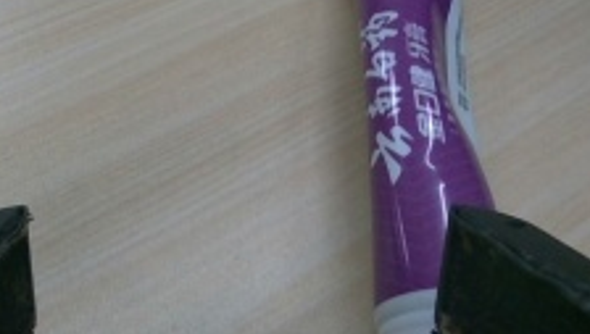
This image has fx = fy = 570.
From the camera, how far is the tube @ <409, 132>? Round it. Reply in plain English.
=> Measured from the camera, the tube @ <409, 132> is 0.14 meters away.
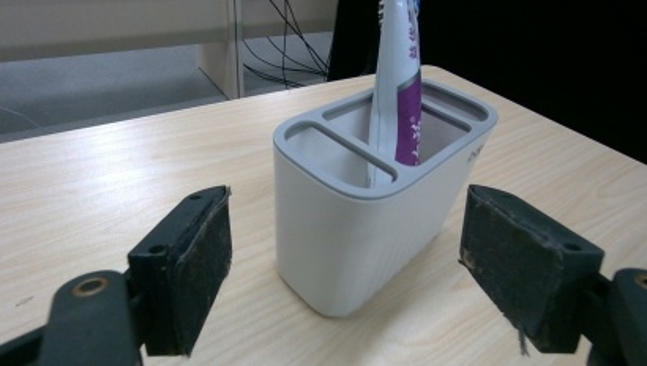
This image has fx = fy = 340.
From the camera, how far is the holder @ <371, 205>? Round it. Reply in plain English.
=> Measured from the camera, the holder @ <371, 205> is 0.15 meters away.
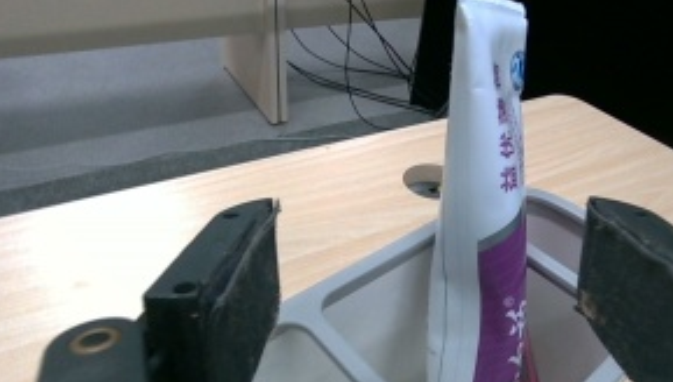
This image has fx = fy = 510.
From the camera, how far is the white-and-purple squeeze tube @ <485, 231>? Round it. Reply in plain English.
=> Measured from the camera, the white-and-purple squeeze tube @ <485, 231> is 0.15 meters away.
